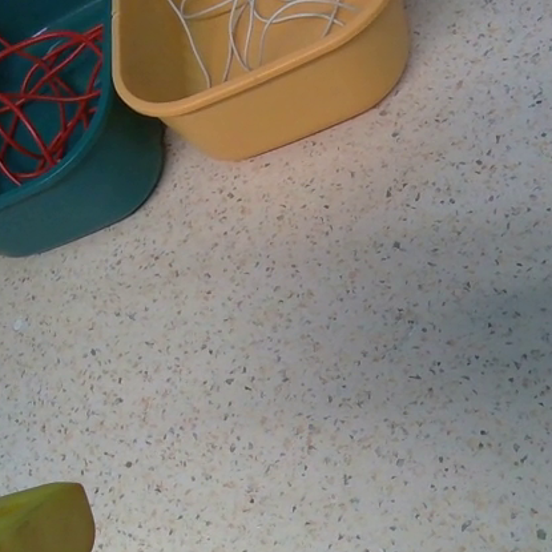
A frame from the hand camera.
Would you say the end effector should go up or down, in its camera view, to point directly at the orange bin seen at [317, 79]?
Up
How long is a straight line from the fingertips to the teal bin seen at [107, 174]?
Approximately 265mm
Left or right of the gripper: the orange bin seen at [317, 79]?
Left
